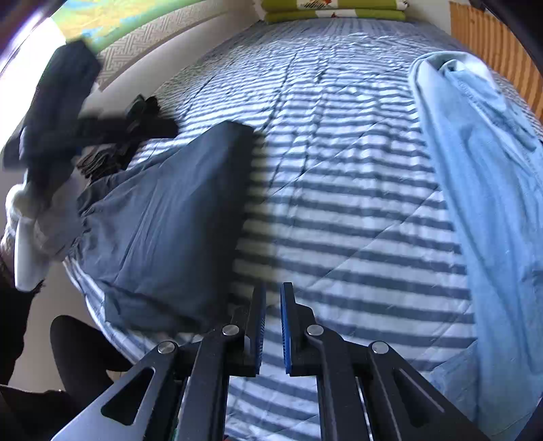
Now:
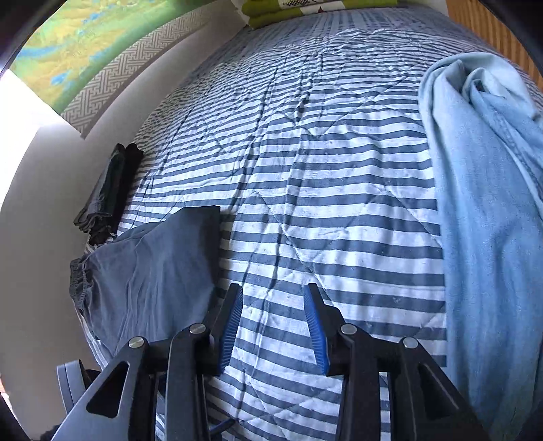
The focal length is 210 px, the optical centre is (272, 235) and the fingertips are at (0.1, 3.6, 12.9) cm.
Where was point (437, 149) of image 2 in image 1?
[419, 98]
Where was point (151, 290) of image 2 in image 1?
[169, 208]
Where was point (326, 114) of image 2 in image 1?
[340, 81]
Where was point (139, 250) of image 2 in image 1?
[162, 171]
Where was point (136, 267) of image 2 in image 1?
[155, 189]
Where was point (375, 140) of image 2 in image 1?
[376, 97]
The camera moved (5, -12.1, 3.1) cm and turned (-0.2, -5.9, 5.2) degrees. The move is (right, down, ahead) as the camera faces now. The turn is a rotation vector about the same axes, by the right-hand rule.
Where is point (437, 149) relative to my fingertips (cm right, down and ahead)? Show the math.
In image 1: (419, 98)
Lens distortion: too large to triangulate
Depth by eye ≈ 12.4 cm
Right of the camera ≈ 13.7 cm
Down from the camera ≈ -7.2 cm
From the fingertips = (right, down, depth) - fingertips = (13.7, -7.2, 12.4) - (0.1, 3.6, 12.9) = (13.6, -10.8, -0.5) cm
Between the fingers? no
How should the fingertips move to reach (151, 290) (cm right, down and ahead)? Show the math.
In image 1: (169, 208)
Lens distortion: too large to triangulate
Depth by eye ≈ 25.2 cm
Right of the camera ≈ -16.9 cm
Down from the camera ≈ 7.8 cm
From the fingertips = (right, down, depth) - fingertips = (-16.9, 7.8, 25.2) - (0.1, 3.6, 12.9) = (-17.0, 4.2, 12.3) cm
Between the fingers? no
